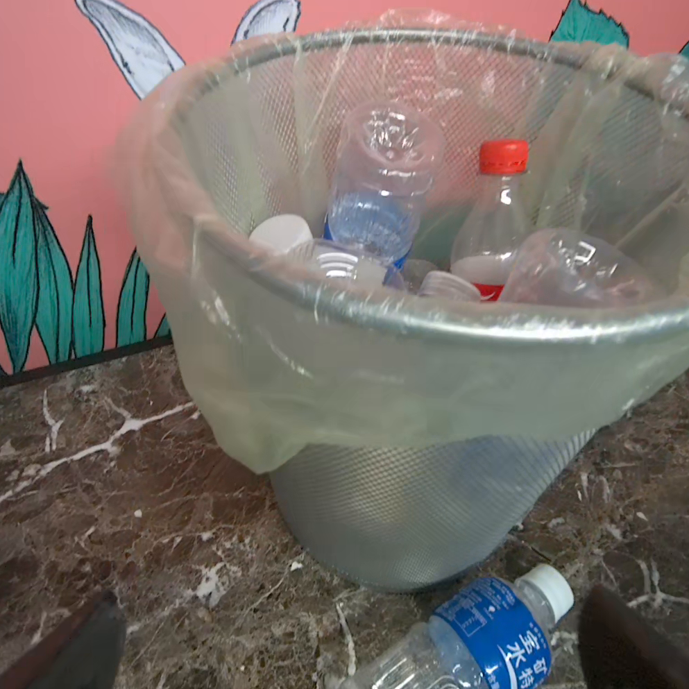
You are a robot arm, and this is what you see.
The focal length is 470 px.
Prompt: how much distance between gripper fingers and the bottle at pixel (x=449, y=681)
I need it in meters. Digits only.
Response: 0.219

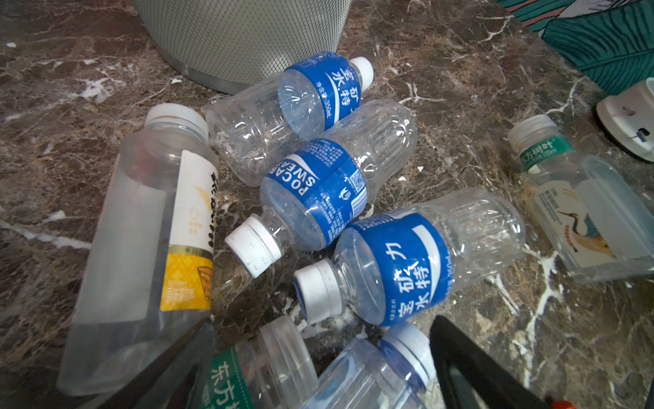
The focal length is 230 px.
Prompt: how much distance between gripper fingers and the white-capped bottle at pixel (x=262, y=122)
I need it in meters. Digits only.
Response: 0.122

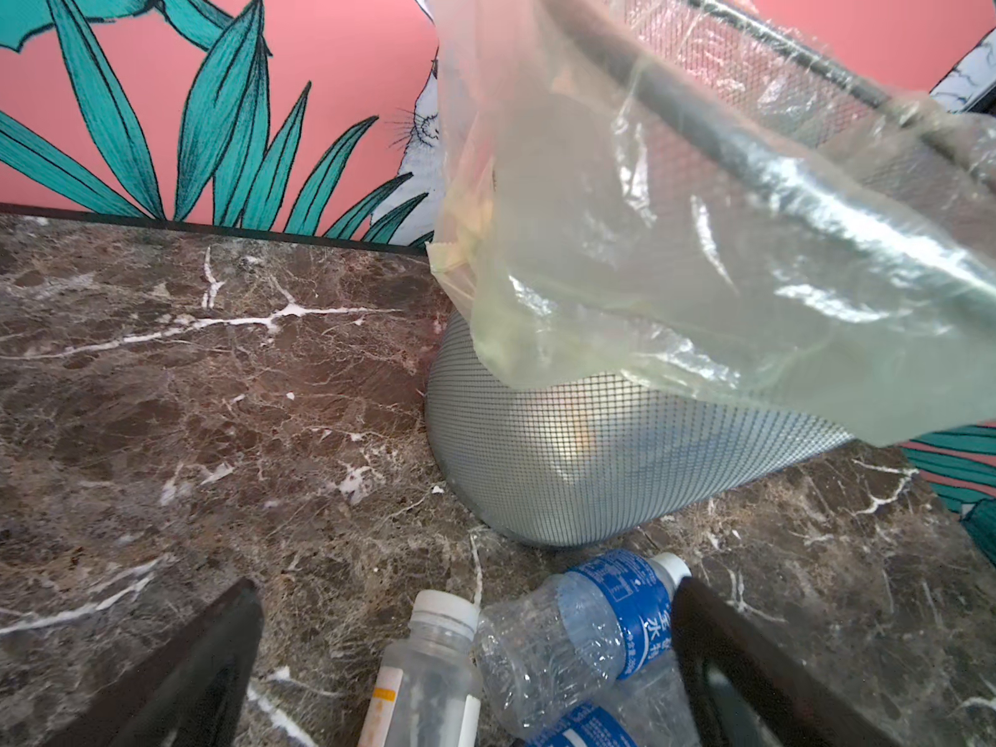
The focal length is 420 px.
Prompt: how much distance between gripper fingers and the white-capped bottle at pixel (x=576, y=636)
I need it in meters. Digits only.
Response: 0.190

